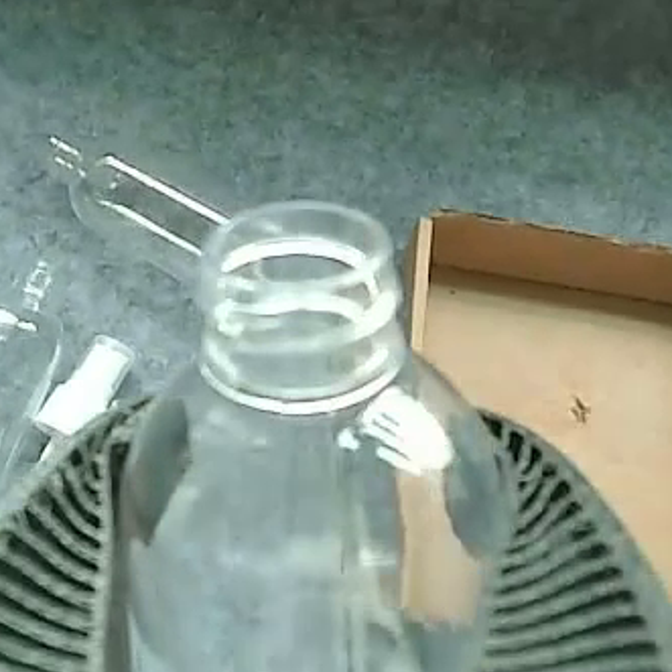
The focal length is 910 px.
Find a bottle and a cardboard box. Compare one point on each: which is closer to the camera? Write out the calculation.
Bottle: pixel (309, 518), depth ≈ 9.9 cm
Cardboard box: pixel (644, 356), depth ≈ 39.9 cm
Depths: 9.9 < 39.9
Closer to the camera: bottle
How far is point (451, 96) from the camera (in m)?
0.449
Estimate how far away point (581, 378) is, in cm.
39.1
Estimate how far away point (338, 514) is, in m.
0.099
